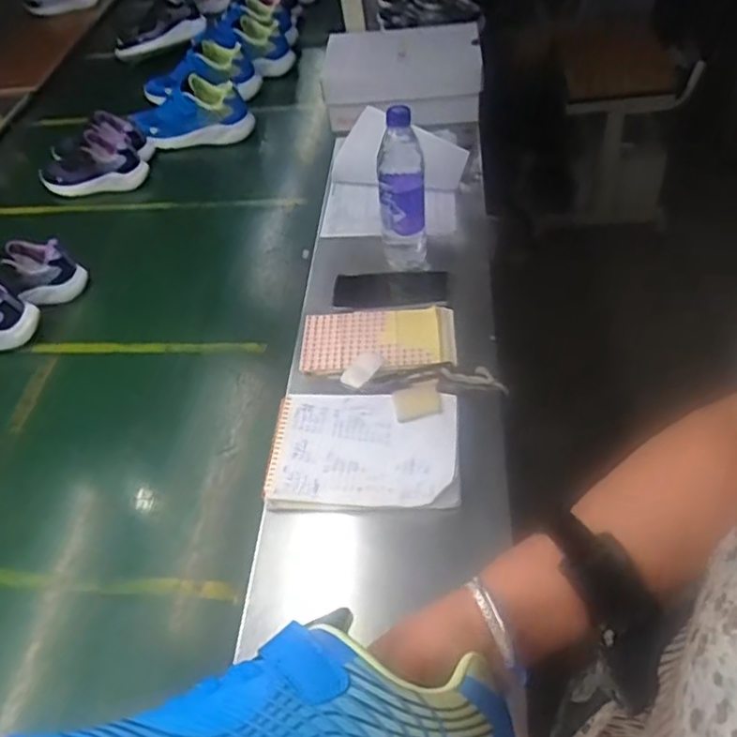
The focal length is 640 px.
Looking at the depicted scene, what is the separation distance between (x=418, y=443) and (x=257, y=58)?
0.974 m

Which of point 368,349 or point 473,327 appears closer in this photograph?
point 368,349

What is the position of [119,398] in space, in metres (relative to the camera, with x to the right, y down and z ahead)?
(-0.331, 0.039, 0.853)

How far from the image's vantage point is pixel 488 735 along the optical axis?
0.305m

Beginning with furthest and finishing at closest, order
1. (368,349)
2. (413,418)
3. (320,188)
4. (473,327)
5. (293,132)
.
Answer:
(293,132) → (320,188) → (473,327) → (368,349) → (413,418)

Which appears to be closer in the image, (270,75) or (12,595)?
(12,595)

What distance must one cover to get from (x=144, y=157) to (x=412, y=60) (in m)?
0.516

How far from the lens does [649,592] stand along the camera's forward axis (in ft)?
1.209

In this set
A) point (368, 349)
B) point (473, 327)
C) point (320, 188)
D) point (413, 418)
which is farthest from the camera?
point (320, 188)

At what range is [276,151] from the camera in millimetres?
1301

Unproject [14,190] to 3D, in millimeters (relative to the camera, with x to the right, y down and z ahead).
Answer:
(-850, -427, 1540)

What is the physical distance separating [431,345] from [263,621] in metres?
0.384

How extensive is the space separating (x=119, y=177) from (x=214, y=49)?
0.347 meters

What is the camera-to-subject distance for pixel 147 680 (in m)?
0.634

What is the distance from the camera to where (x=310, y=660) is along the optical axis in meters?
0.315

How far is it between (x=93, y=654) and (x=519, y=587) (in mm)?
481

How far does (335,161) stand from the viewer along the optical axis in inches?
43.11

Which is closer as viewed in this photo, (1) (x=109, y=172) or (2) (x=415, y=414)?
(2) (x=415, y=414)

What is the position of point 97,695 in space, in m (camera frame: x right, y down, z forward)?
(-0.266, 0.320, 0.627)

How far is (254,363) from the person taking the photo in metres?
0.866

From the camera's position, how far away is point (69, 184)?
113.2cm

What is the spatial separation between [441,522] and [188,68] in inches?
41.18

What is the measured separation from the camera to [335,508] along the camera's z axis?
0.678 metres
